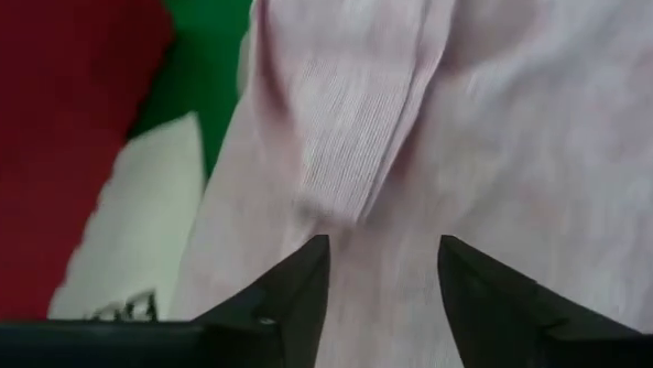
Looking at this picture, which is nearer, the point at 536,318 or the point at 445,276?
the point at 536,318

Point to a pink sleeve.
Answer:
(359,131)

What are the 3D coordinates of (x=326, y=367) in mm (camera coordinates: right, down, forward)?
(0, 110, 210)

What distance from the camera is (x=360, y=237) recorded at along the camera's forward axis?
0.23 m

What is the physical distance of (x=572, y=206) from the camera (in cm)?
20.1

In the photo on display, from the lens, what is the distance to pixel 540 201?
21.0cm

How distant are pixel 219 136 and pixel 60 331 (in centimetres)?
29.7

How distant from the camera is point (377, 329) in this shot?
0.698 ft

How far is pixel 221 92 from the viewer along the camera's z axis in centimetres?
34.2

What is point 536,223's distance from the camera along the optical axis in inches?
8.16

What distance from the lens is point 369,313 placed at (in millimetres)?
216

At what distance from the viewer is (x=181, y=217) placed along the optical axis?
0.943 feet

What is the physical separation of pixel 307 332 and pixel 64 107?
29.6 centimetres

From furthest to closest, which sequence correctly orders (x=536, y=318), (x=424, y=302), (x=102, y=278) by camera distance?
1. (x=102, y=278)
2. (x=424, y=302)
3. (x=536, y=318)

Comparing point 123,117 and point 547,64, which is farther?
point 123,117

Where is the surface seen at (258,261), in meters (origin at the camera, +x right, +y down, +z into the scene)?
(-0.047, 0.054, 0.247)

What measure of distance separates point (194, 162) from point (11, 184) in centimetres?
11.9

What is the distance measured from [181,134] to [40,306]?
17.0cm
